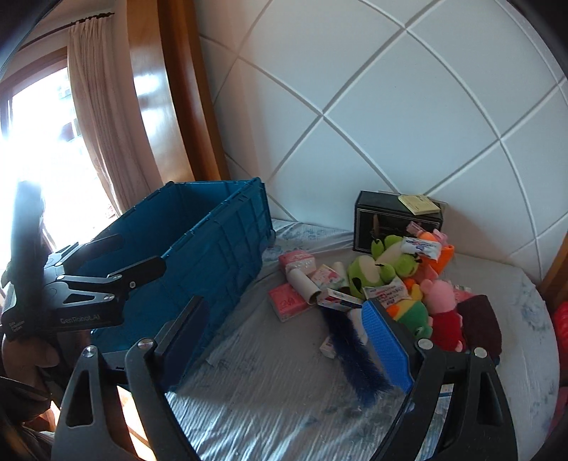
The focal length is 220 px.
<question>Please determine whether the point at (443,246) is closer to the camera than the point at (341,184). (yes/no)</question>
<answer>yes</answer>
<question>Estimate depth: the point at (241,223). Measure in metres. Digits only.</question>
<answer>0.509</answer>
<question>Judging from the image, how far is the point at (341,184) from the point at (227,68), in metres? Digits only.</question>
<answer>0.659</answer>
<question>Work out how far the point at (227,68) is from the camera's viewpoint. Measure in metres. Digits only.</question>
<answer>0.653</answer>
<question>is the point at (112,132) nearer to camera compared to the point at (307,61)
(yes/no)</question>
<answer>no</answer>
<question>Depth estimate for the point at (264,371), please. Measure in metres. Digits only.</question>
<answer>0.452</answer>
